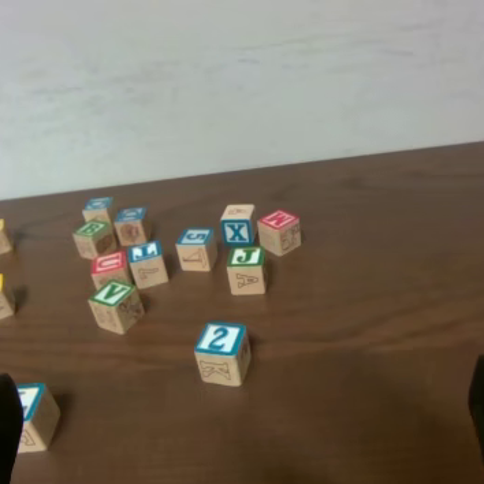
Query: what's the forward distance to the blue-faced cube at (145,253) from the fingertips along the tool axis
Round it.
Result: 0.30 meters.
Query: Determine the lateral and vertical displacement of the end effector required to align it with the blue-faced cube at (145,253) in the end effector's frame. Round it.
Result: 0.08 meters left, 0.11 meters down.
